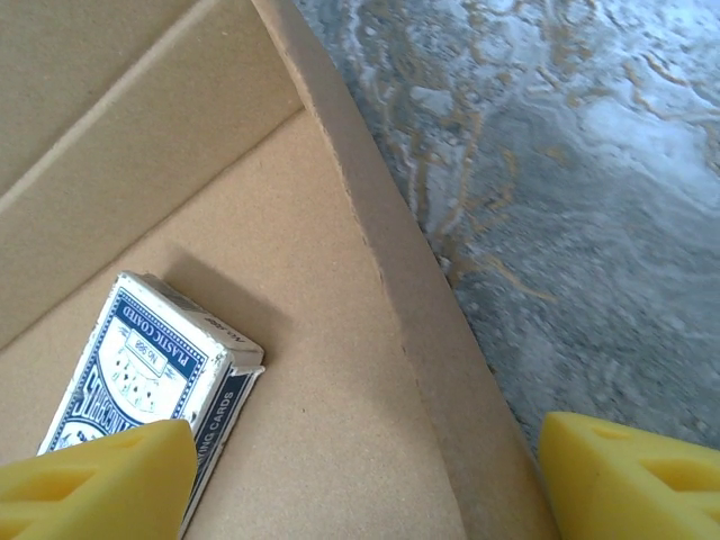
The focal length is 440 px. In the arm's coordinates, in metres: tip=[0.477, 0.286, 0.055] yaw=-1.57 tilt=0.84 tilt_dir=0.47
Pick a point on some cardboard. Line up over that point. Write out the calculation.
Cardboard: pixel (376, 430)
Where the gripper would land: (420, 427)
Offset right in the image ≈ -0.014 m
Offset up in the image ≈ -0.001 m
Image right, in the arm's axes = (cos(yaw), sin(yaw)) = (cos(-1.57), sin(-1.57)) = (0.001, -1.000)
Image up, in the arm's axes = (-sin(yaw), cos(yaw)) = (1.000, 0.001)
Move = offset right × image right + offset up × image up = -0.014 × (0.001, -1.000) + (-0.001) × (1.000, 0.001) = (-0.001, 0.014) m
New position = tip + move = (0.477, 0.286) + (-0.001, 0.014) = (0.476, 0.300) m
Length of the move = √((-0.001)² + 0.014²) = 0.014 m
Lined up already (within 0.02 m)? 0.014 < 0.02, so yes
